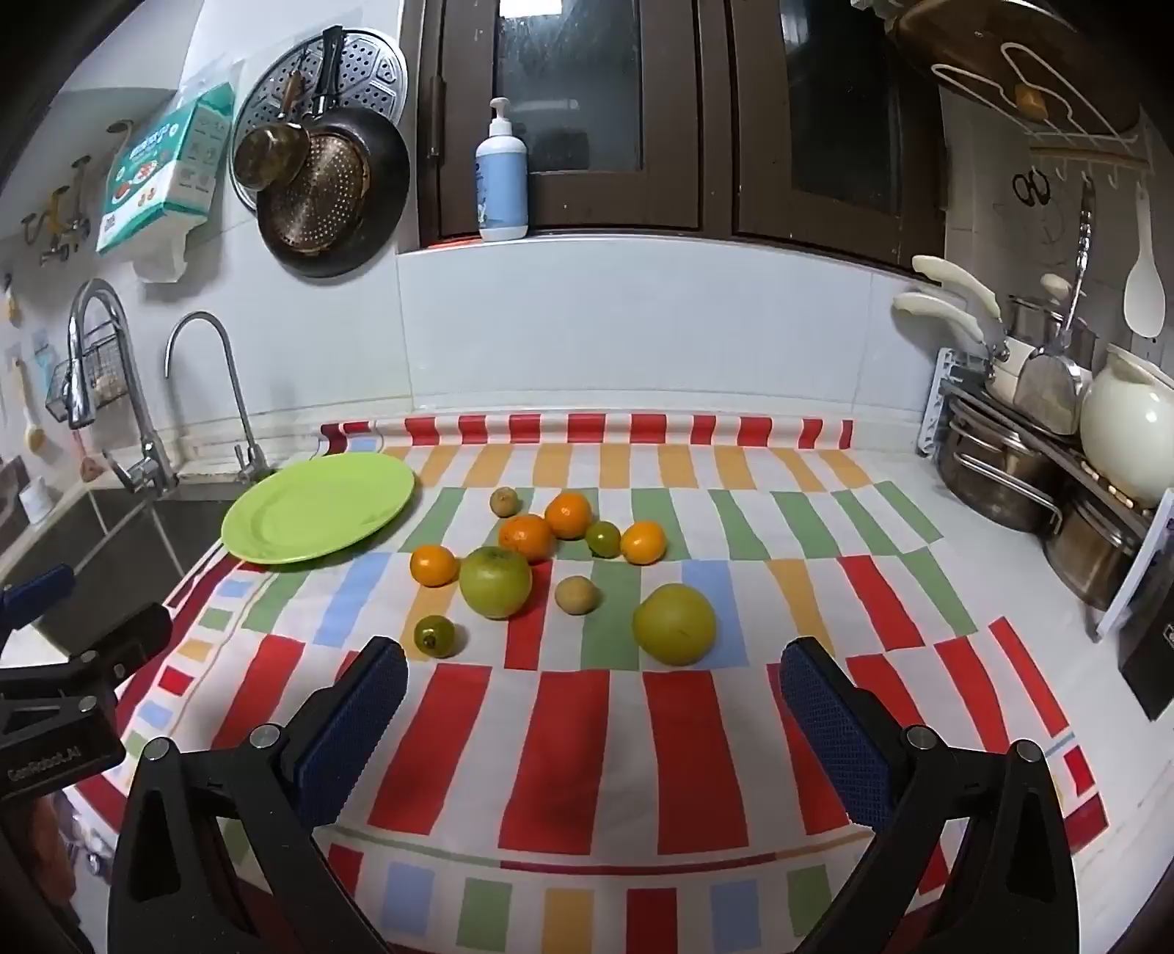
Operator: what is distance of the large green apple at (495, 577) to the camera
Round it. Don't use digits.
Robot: Eleven inches
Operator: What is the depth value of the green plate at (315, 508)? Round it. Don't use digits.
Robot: Sixteen inches
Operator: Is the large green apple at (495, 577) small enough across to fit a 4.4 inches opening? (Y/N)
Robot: Y
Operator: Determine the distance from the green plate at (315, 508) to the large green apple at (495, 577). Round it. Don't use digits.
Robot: Eleven inches
